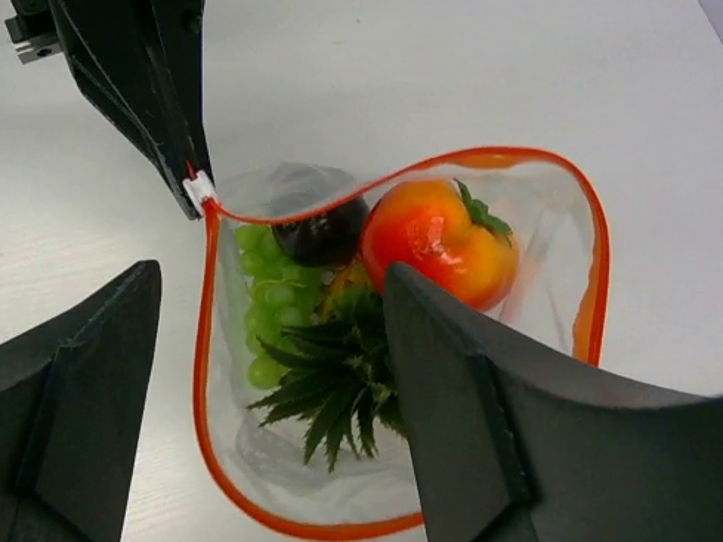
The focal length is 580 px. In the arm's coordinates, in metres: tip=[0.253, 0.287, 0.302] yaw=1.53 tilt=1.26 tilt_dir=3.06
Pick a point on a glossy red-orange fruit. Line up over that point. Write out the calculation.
Glossy red-orange fruit: at (441, 238)
Going straight down, the gripper lands at: (227, 377)
Gap right in the picture ≈ 0.092 m
Gap up in the picture ≈ 0.047 m
Picture right, in the arm's axes = (cos(yaw), sin(yaw)) = (cos(1.53), sin(1.53)) = (0.041, 0.999)
Picture up, in the arm's axes = (-sin(yaw), cos(yaw)) = (-0.999, 0.041)
Move = gap right × picture right + gap up × picture up = 0.092 × (0.041, 0.999) + 0.047 × (-0.999, 0.041) = (-0.043, 0.094) m
Target = tip + move = (0.253, 0.287) + (-0.043, 0.094) = (0.210, 0.381) m
Length of the move = √((-0.043)² + 0.094²) = 0.103 m
Lined up before the move (within 0.02 m)? 0.103 ≥ 0.02, so no
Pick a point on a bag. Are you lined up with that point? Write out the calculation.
Bag: at (544, 284)
Going straight down, the gripper lands at: (227, 377)
Gap right in the picture ≈ 0.252 m
Gap up in the picture ≈ 0.072 m
Picture right, in the arm's axes = (cos(yaw), sin(yaw)) = (cos(1.53), sin(1.53)) = (0.041, 0.999)
Picture up, in the arm's axes = (-sin(yaw), cos(yaw)) = (-0.999, 0.041)
Move = gap right × picture right + gap up × picture up = 0.252 × (0.041, 0.999) + 0.072 × (-0.999, 0.041) = (-0.062, 0.255) m
Target = tip + move = (0.253, 0.287) + (-0.062, 0.255) = (0.191, 0.542) m
Length of the move = √((-0.062)² + 0.255²) = 0.262 m
Lined up (within 0.02 m)? 0.262 ≥ 0.02, so no
